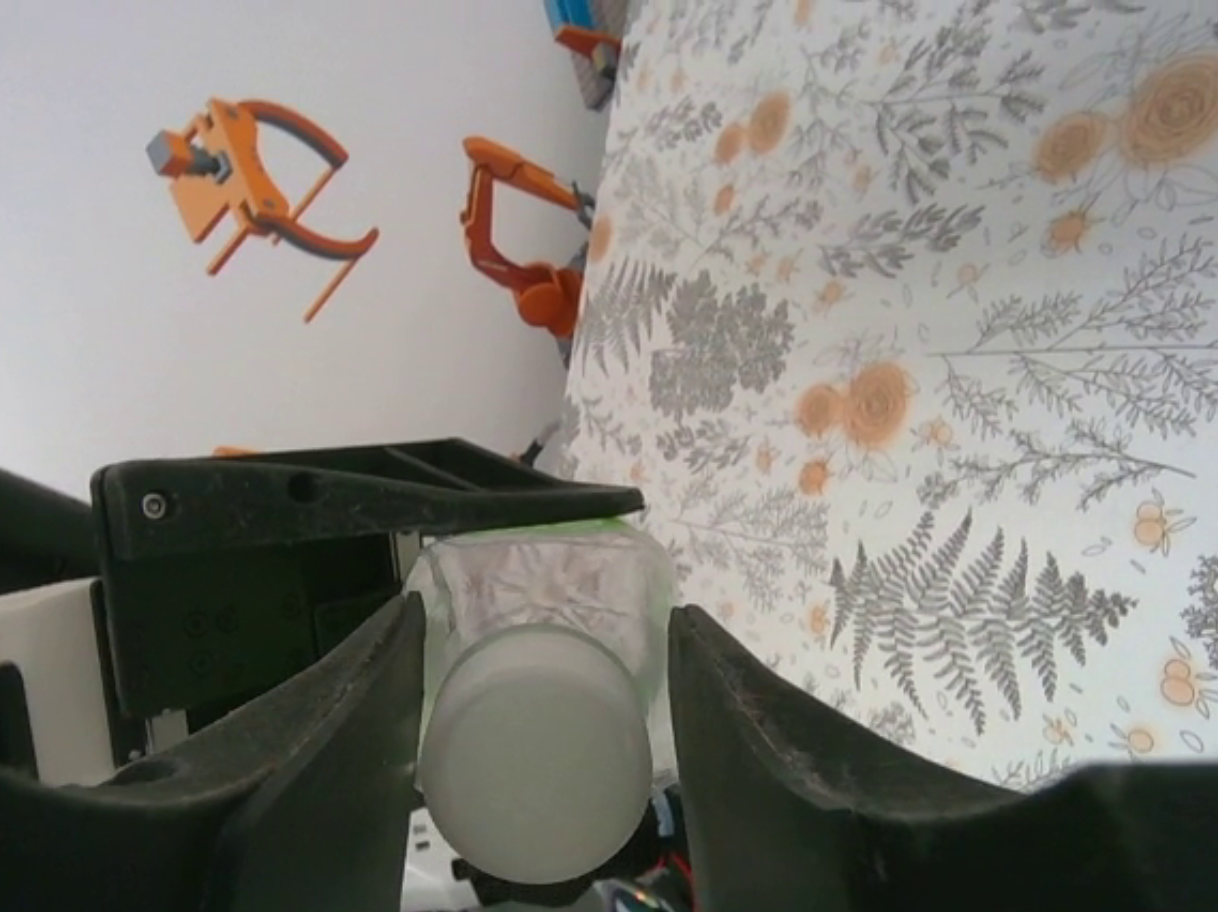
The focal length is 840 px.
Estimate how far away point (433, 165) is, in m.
0.75
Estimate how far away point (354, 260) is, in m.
0.73
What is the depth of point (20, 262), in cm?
62.2
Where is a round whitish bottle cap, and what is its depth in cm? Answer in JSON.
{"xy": [534, 776], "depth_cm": 11.3}
